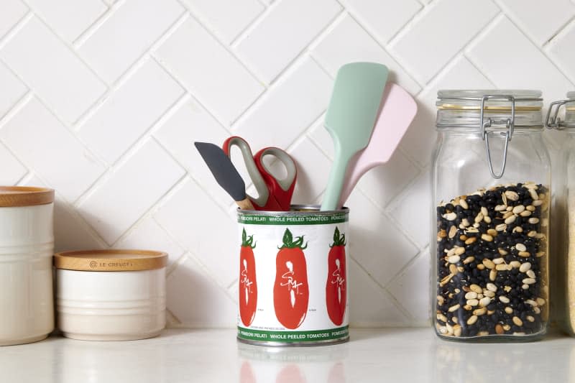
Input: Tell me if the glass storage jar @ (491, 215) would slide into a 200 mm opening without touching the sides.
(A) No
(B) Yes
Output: (B) Yes
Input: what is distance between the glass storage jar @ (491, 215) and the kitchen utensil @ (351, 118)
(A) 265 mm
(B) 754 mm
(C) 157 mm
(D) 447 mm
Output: (C) 157 mm
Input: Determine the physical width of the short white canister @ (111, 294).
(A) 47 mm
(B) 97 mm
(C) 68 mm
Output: (B) 97 mm
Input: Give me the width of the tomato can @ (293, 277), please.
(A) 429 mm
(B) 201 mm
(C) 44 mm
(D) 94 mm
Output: (D) 94 mm
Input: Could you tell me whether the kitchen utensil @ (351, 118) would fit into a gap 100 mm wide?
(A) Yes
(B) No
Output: (A) Yes
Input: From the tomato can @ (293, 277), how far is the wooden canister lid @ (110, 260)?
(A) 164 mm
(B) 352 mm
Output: (A) 164 mm
